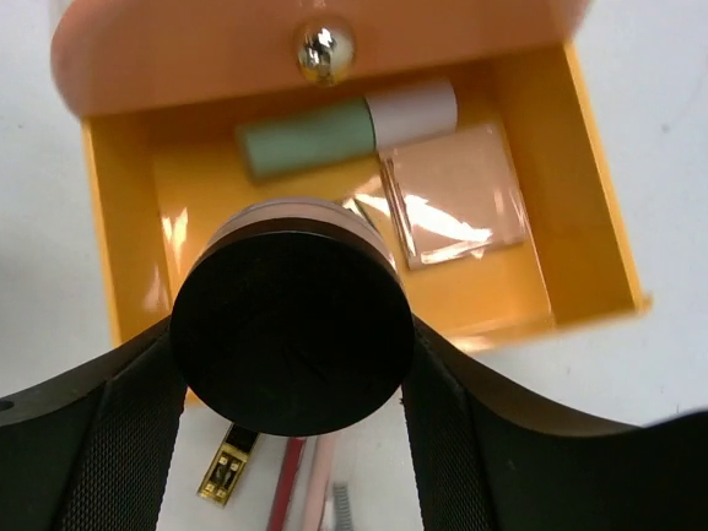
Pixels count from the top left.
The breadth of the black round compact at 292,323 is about six centimetres.
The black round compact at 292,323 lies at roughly twelve centimetres from the camera.
